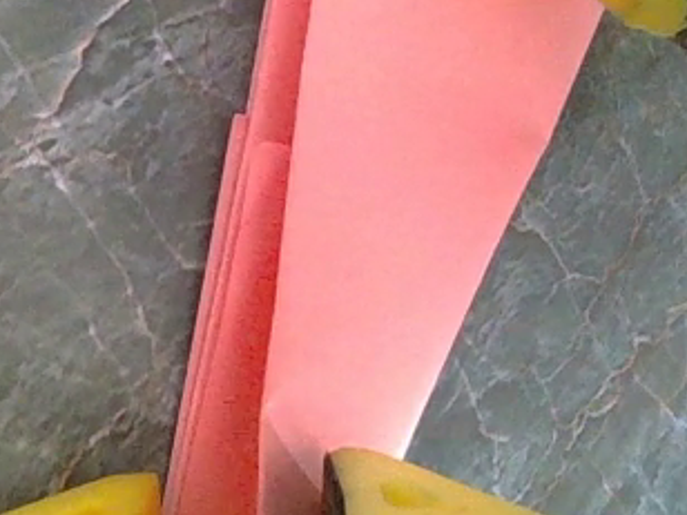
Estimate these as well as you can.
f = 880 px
the spot at pixel 179,464 camera depth: 9.7 centimeters
estimated depth of the spot at pixel 656,23: 8.0 centimeters
distance from camera to the spot at pixel 453,433: 12.4 centimeters
camera range to the spot at pixel 94,244: 9.0 centimeters
depth reading for the spot at pixel 295,435: 10.5 centimeters
measured depth of the spot at pixel 583,406: 14.2 centimeters
estimated 3D distance, the spot at pixel 295,435 to the spot at pixel 208,30: 4.8 centimeters
